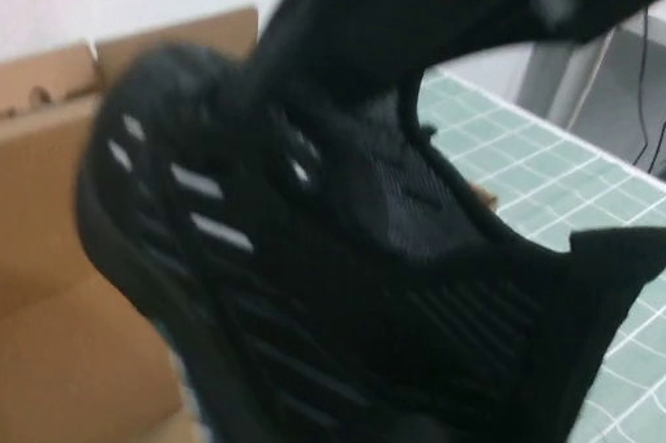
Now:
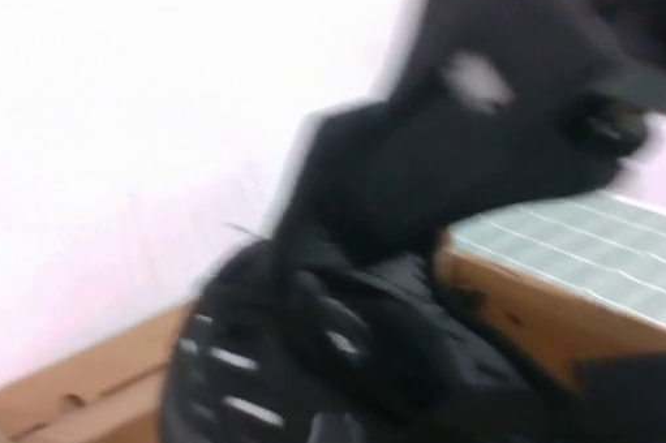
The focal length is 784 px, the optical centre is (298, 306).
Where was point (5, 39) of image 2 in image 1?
out of view
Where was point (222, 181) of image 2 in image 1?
out of view
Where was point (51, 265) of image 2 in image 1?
out of view
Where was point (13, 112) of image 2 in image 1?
out of view
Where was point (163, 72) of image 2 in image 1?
out of view
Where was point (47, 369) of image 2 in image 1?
out of view
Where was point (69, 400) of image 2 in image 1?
out of view
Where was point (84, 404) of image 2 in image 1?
out of view
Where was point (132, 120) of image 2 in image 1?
out of view
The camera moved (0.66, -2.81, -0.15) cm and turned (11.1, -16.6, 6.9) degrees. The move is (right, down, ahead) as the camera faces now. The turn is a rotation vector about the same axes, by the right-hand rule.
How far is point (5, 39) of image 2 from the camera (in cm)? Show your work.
In image 1: out of view, so can't triangulate
Depth ~ 55.6 cm
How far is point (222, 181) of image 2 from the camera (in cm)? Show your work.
In image 1: out of view, so can't triangulate
Depth ~ 70.7 cm
